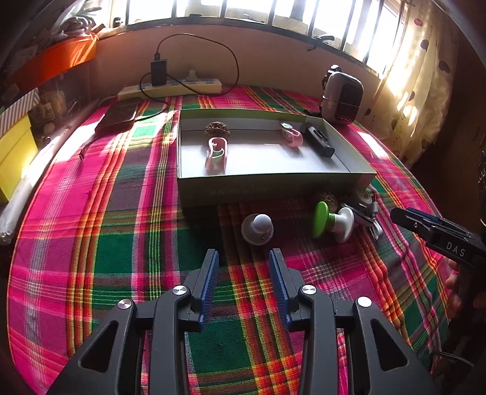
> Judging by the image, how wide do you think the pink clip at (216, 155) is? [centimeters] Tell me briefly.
The pink clip at (216, 155) is roughly 2.3 centimeters across.
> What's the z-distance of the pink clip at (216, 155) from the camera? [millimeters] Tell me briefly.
Relative to the camera, the pink clip at (216, 155) sits at a depth of 206 millimeters.
